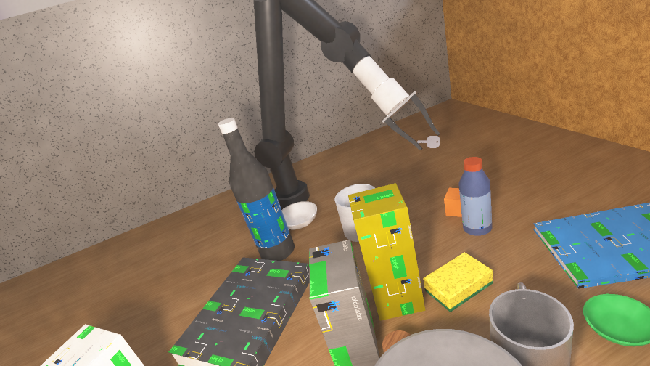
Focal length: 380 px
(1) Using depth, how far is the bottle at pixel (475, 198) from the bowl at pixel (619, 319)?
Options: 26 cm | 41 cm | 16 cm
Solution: 26 cm
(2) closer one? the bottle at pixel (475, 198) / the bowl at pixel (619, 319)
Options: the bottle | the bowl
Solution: the bowl
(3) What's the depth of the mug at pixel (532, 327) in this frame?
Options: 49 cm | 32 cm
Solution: 49 cm
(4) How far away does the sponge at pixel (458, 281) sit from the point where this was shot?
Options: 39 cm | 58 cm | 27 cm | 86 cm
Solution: 58 cm
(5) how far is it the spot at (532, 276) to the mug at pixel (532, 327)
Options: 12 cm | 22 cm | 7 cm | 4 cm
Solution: 12 cm
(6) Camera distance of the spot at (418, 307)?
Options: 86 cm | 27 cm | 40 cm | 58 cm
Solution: 58 cm
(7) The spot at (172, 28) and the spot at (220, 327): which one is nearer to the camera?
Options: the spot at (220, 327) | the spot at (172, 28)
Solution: the spot at (220, 327)
